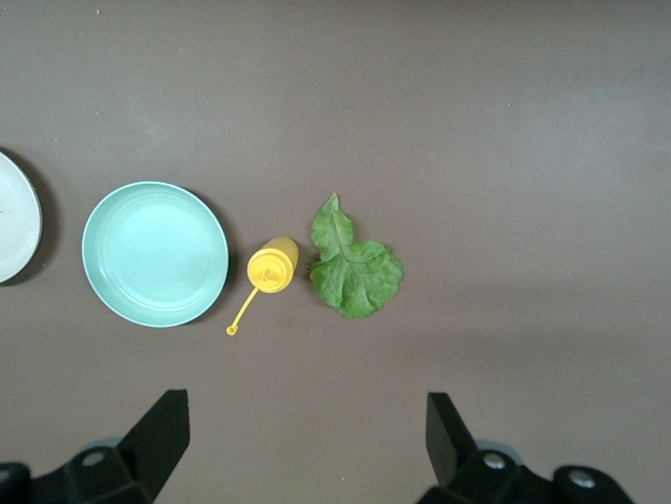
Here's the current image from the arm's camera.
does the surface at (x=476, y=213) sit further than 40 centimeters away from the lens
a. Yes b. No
a

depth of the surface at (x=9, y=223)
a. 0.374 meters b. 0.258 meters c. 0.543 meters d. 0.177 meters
c

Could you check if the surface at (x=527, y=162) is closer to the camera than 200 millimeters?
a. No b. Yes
a

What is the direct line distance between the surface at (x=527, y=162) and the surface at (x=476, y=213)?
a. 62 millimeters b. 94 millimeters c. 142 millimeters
b

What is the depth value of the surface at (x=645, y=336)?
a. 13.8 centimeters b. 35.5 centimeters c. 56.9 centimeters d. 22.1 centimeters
c

